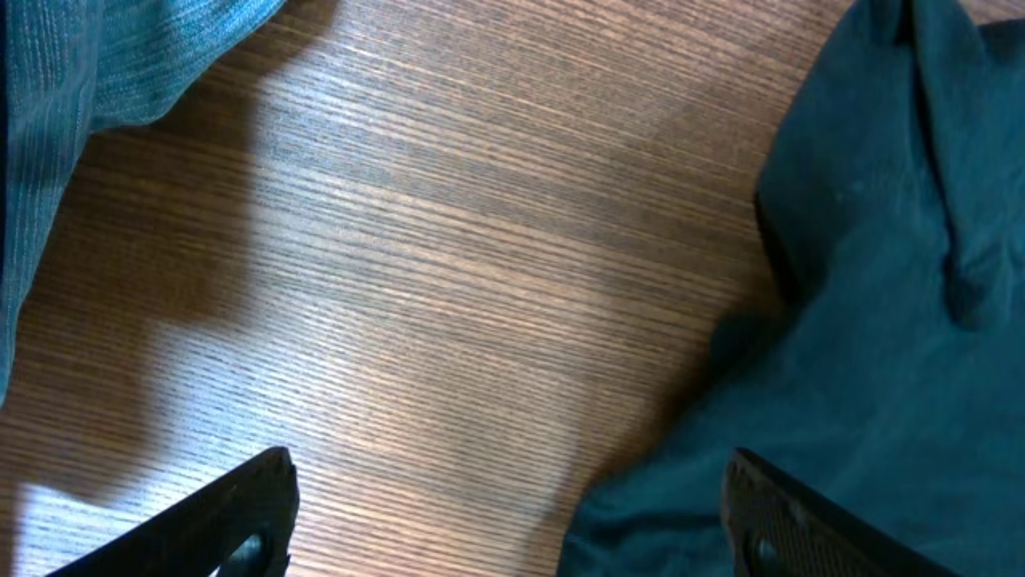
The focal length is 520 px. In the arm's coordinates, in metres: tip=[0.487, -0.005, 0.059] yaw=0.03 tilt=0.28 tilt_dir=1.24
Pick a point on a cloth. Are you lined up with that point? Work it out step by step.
Cloth: pixel (867, 393)
Where the gripper would land: (487, 355)
Gap right in the picture ≈ 0.126 m
Gap up in the picture ≈ -0.015 m
Picture right, in the arm's axes = (cos(yaw), sin(yaw)) = (cos(0.03), sin(0.03)) = (1.000, 0.030)
Picture up, in the arm's axes = (-sin(yaw), cos(yaw)) = (-0.030, 1.000)
Move = gap right * picture right + gap up * picture up = 0.126 * (1.000, 0.030) + (-0.015) * (-0.030, 1.000) = (0.126, -0.011) m
New position = tip + move = (0.487, -0.005) + (0.126, -0.011) = (0.613, -0.016) m
Distance to move = sqrt(0.126^2 + (-0.011)^2) = 0.126 m
Lined up (within 0.02 m)? 0.126 >= 0.02, so no
